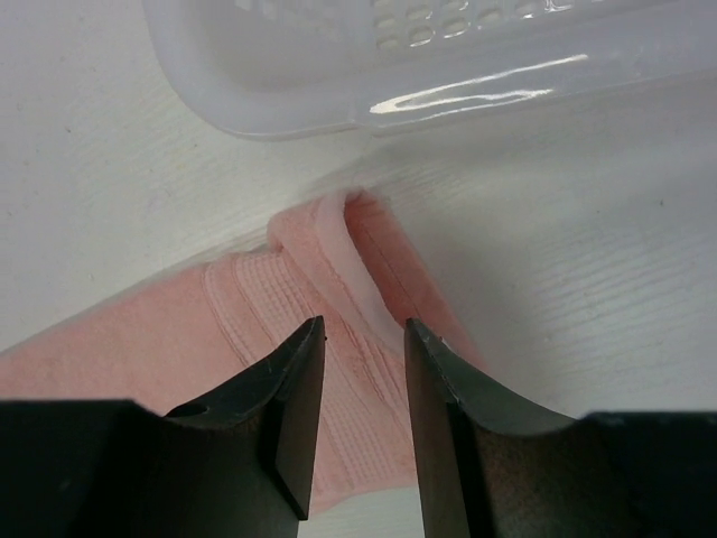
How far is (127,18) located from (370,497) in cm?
31.3

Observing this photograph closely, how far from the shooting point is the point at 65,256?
0.293 meters

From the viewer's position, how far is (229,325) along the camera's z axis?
241mm

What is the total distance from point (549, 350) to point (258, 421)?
187 millimetres

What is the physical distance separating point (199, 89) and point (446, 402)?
112 mm

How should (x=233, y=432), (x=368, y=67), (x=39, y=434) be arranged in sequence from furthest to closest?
(x=368, y=67) > (x=233, y=432) > (x=39, y=434)

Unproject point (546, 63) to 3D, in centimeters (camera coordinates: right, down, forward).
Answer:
(4.4, -5.2, 10.7)

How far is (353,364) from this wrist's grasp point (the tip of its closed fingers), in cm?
9.0

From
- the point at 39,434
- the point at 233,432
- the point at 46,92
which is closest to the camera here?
the point at 39,434

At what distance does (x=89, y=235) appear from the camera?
0.284 metres

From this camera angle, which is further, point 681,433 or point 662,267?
point 662,267

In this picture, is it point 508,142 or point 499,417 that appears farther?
point 508,142

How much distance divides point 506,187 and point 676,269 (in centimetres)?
8.4

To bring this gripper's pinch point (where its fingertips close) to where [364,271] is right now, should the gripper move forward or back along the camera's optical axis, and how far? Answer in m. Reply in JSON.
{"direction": "forward", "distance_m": 0.036}

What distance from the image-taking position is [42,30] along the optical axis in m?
0.262

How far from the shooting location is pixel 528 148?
0.670 feet

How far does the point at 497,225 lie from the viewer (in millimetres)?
215

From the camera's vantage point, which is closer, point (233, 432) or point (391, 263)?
point (233, 432)

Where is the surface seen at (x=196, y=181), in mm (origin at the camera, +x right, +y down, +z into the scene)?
(-99, -55, 255)

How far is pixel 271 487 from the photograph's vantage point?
7.2cm

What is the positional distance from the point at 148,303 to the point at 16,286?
0.119 meters

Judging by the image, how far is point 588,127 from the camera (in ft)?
0.642

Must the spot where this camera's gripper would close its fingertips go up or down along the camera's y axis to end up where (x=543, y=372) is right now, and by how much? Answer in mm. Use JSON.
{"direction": "down", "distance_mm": 31}

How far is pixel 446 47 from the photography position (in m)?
0.203

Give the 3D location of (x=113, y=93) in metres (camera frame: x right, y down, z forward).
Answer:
(-0.150, -0.108, 0.257)

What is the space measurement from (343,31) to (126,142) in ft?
0.482

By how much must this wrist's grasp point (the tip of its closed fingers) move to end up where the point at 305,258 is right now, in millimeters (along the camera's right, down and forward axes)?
(-26, -26, 44)
